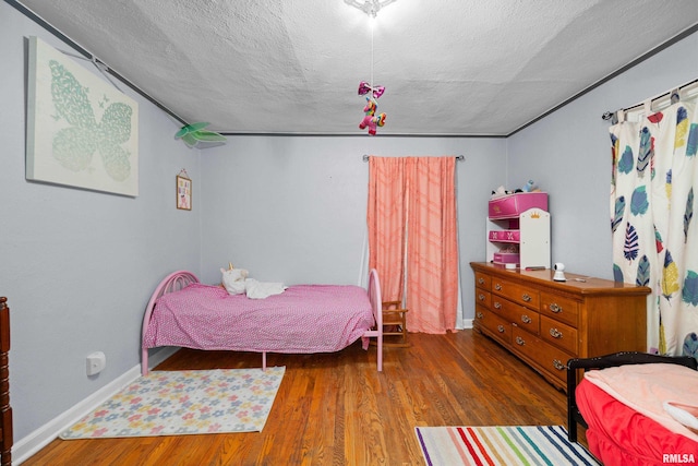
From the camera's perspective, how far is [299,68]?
229 cm

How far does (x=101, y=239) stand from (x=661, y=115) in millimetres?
4007

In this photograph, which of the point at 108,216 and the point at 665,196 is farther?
the point at 108,216

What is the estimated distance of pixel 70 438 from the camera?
1849 mm

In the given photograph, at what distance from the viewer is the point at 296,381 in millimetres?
2543

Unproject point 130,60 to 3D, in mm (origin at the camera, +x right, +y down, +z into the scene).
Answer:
(-1606, -1266, 2188)

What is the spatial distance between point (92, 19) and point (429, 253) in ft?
11.7

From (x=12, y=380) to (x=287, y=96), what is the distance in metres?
2.68

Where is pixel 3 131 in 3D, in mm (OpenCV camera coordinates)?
(-1855, -545, 1601)

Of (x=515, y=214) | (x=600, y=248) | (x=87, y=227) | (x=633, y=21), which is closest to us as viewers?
(x=633, y=21)

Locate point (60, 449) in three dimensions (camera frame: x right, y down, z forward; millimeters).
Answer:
(-1710, 1280, 1766)

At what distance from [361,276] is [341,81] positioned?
230 centimetres

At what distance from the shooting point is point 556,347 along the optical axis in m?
2.35

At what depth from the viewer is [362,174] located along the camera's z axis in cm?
384

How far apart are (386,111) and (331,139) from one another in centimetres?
97

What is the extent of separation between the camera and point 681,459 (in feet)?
3.79

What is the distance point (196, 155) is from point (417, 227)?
292 centimetres

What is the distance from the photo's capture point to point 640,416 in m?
1.31

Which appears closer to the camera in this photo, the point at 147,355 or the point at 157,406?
the point at 157,406

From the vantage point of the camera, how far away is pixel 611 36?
1.91 m

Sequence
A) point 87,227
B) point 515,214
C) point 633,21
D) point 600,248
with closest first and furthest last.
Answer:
point 633,21
point 87,227
point 600,248
point 515,214

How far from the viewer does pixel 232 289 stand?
3092 mm

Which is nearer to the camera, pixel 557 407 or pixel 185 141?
pixel 557 407
